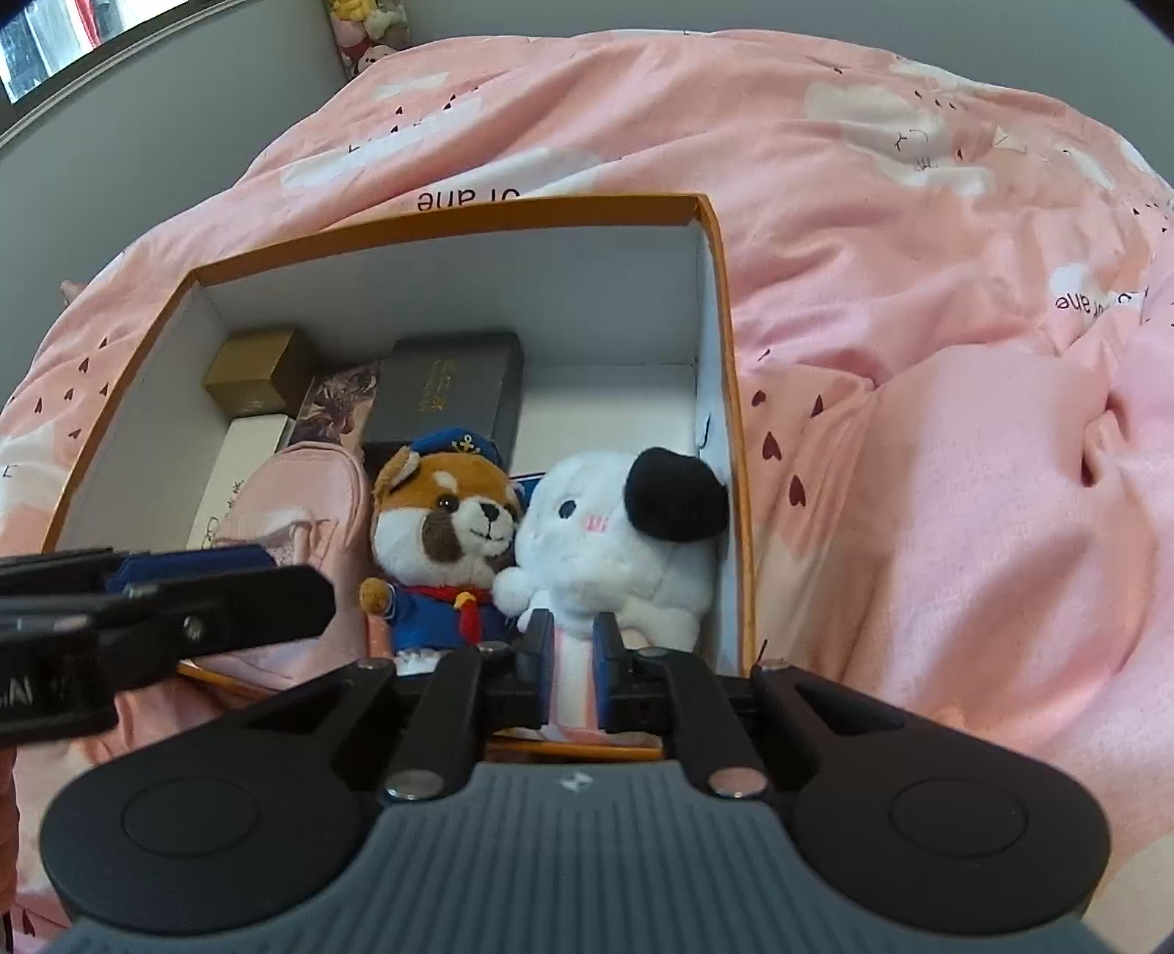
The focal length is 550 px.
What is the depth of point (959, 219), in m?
0.339
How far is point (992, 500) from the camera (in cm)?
13.3
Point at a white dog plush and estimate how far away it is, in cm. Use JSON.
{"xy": [617, 534], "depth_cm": 17.7}
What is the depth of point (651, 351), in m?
0.294
